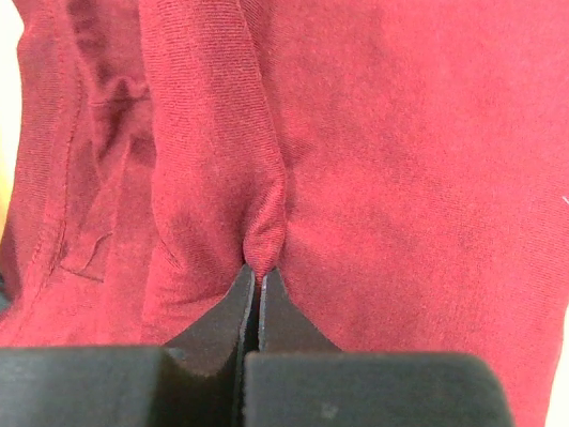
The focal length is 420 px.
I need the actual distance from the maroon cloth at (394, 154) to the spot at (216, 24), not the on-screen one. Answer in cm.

Roughly 7.2cm.

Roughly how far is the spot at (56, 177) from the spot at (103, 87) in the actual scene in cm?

Roughly 3.5cm.

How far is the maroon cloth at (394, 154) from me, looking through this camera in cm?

Roughly 14.7cm.

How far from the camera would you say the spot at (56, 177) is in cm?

Roughly 14.4cm.

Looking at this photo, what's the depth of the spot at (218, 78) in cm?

Roughly 12.9cm.

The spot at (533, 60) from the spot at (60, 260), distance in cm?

Roughly 17.7cm.

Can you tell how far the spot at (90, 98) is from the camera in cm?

Roughly 13.9cm.

